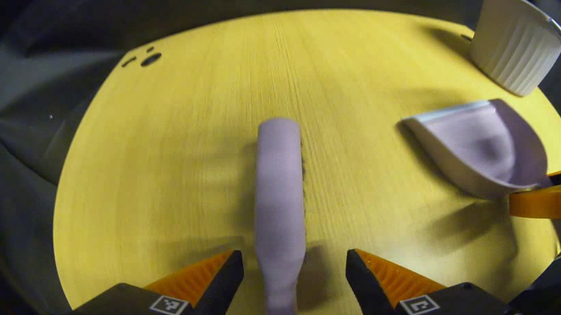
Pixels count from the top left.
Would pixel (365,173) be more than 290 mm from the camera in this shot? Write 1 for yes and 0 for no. 0
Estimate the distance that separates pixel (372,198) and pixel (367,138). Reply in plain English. I'd say 84 mm.
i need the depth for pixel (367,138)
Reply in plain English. About 246 mm.
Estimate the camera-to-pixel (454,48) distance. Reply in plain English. Roughly 339 mm.
